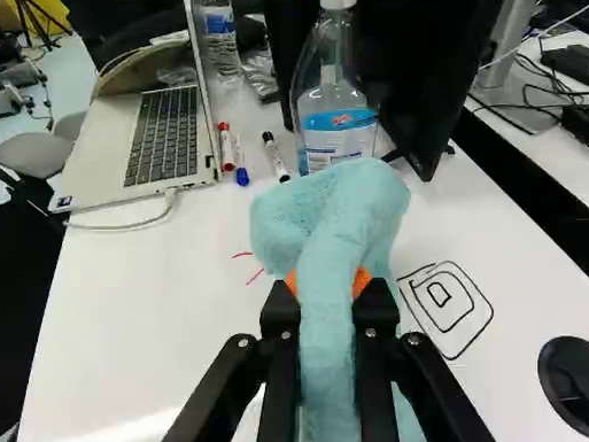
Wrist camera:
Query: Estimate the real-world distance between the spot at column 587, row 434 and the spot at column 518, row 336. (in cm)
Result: 9.0 centimeters
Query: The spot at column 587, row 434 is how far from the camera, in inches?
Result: 7.7 inches
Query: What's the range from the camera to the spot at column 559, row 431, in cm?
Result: 20.3 centimeters
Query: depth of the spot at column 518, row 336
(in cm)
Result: 25.3 centimeters
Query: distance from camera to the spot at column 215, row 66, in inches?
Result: 23.9 inches
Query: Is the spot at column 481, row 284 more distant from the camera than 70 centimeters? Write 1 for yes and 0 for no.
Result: 0
